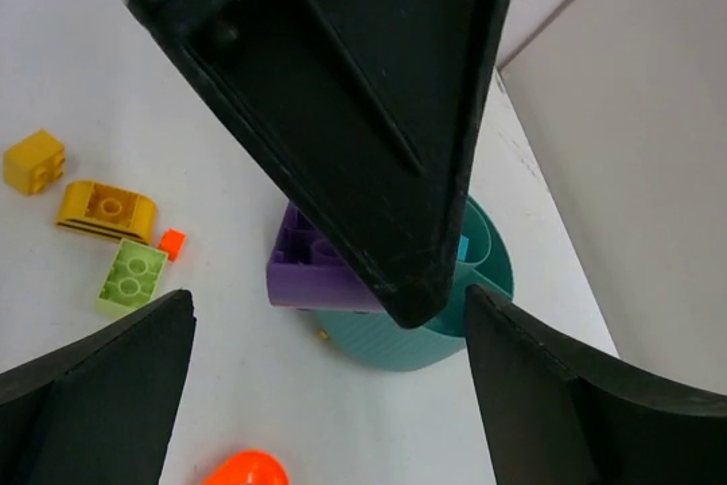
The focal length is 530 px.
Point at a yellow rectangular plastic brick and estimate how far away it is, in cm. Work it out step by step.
Position in the image: (94, 208)
Edge pixels: (102, 236), (114, 187)
Span in the image = √((114 - 102)² + (236 - 187)²) = 50 px
Real span ≈ 3.5 cm
Distance from the camera = focal length × real span / span in the image = 530 × 3.5 / 50 = 37.1 cm
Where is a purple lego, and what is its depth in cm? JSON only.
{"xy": [307, 275], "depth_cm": 13.0}
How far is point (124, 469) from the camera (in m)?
0.102
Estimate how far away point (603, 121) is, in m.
0.677
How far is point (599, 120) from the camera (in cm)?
68.1
